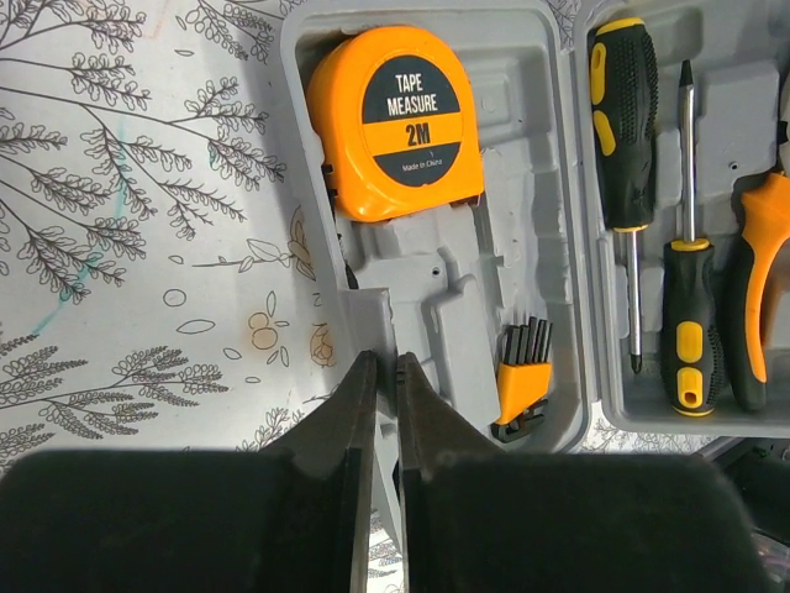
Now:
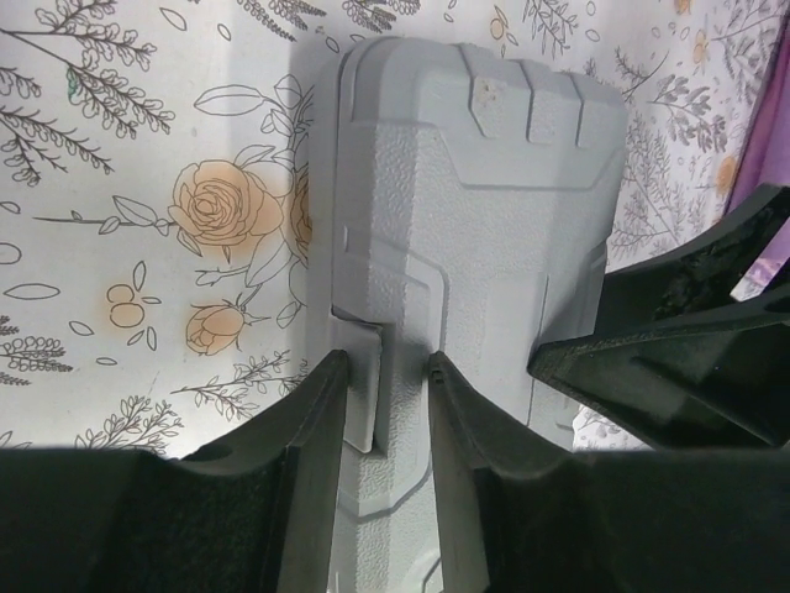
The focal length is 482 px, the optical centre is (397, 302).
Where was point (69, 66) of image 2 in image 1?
[209, 140]
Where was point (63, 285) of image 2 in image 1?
[217, 319]
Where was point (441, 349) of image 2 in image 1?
moved
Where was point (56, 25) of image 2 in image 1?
[198, 110]
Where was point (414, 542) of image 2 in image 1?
hidden
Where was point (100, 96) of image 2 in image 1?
[232, 160]
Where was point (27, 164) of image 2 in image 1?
[185, 223]
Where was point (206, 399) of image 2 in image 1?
hidden
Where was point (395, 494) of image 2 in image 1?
hidden
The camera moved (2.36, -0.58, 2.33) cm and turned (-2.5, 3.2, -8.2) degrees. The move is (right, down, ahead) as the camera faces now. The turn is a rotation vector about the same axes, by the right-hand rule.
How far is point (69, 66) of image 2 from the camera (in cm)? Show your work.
Match in image 1: (209, 140)
Lens distortion: small
Without the rotation = (209, 140) rotated by (2.5, -3.2, 8.2) degrees = (202, 84)
Shift in x = 202 - 69 = 133 px
Pixels from centre = 202 - 397 = -195 px
Depth = (focal length * move right - pixels from centre * move ahead) / shift = (482 * 2.36 - (-195) * 2.33) / 133 = (1137.52 - (-454.35)) / 133 = 1591.87 / 133 = 12.0 cm
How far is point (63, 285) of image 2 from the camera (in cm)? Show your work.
Match in image 1: (217, 319)
Lens distortion: small
Without the rotation = (217, 319) rotated by (2.5, -3.2, 8.2) degrees = (187, 270)
Shift in x = 187 - 63 = 124 px
Pixels from centre = 187 - 397 = -210 px
Depth = (focal length * move right - pixels from centre * move ahead) / shift = (482 * 2.36 - (-210) * 2.33) / 124 = (1137.52 - (-489.3)) / 124 = 1626.82 / 124 = 13.1 cm
